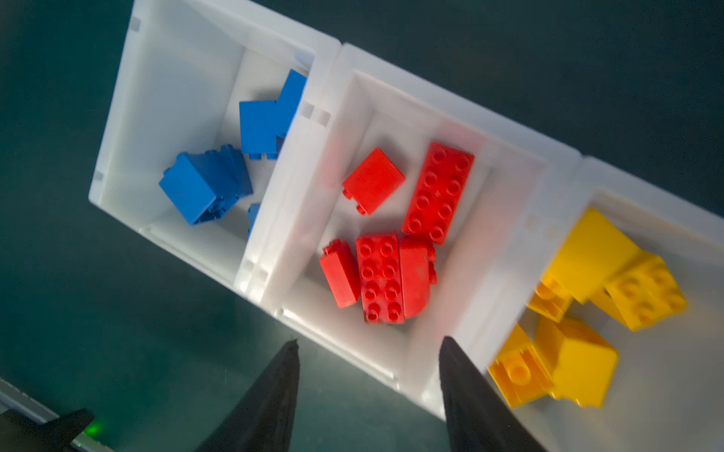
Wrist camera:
If the blue plastic brick at (204,182) and the small red plastic brick at (375,179) got mixed up and traded places, where would the small red plastic brick at (375,179) sit relative to the blue plastic brick at (204,182) afterward, right or left?
[A] left
[B] right
=> [A] left
If the blue plastic brick at (204,182) were in the middle of the frame, which direction, right or left, would the camera turn to put the small red plastic brick at (375,179) there instead?
[A] left
[B] right
=> [B] right
To slide the yellow brick at (579,358) toward the centre of the photo, which side of it should you push on, left or right?
[A] right
[B] left
=> [A] right
If the picture were flipped upside down, would the yellow brick at (579,358) be below the small red plastic brick at (375,179)?
[A] yes
[B] no
=> [B] no
